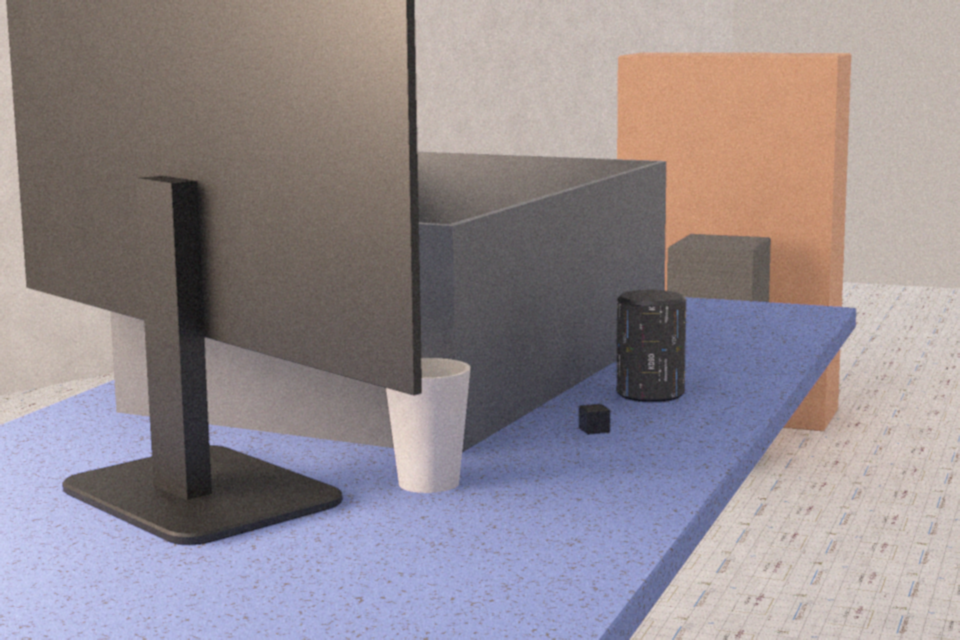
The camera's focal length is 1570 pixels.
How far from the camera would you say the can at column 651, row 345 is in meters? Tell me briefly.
The can at column 651, row 345 appears at a camera distance of 1.7 meters.
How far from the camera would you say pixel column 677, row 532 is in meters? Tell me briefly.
Pixel column 677, row 532 appears at a camera distance of 1.3 meters.
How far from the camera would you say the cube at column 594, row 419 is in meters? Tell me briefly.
The cube at column 594, row 419 appears at a camera distance of 1.6 meters.
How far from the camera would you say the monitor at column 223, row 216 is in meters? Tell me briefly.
The monitor at column 223, row 216 appears at a camera distance of 1.3 meters.
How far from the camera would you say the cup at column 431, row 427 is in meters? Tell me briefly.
The cup at column 431, row 427 appears at a camera distance of 1.4 meters.
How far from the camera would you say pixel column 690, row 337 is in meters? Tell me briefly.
Pixel column 690, row 337 appears at a camera distance of 2.0 meters.
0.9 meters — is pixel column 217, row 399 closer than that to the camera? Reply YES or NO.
NO.
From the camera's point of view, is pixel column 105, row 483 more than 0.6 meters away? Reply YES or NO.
YES.
